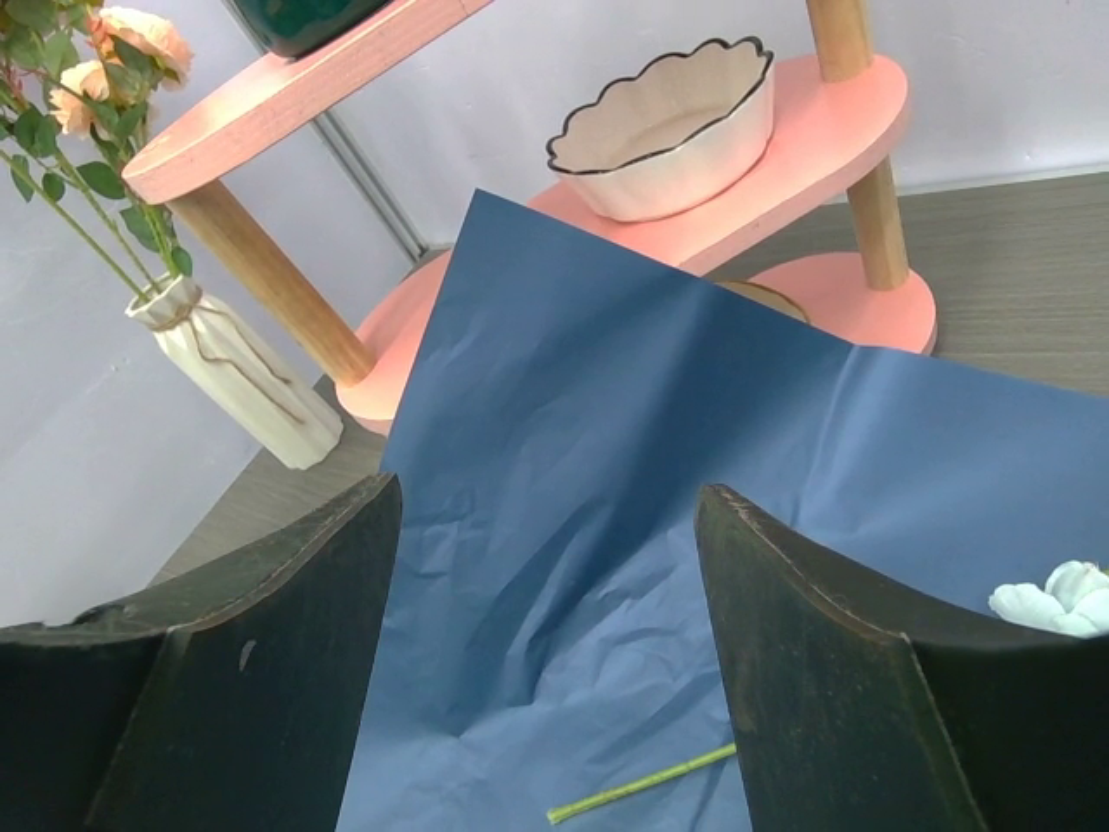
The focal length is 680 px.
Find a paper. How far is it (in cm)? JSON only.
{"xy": [591, 382], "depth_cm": 37.5}
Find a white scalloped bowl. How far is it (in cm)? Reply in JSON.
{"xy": [711, 96], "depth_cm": 43.6}
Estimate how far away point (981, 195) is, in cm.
56.8
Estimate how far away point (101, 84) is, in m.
0.56
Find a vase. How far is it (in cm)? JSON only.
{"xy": [205, 338], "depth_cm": 65.0}
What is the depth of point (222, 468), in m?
0.88
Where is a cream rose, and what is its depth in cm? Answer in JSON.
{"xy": [87, 78], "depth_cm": 56.1}
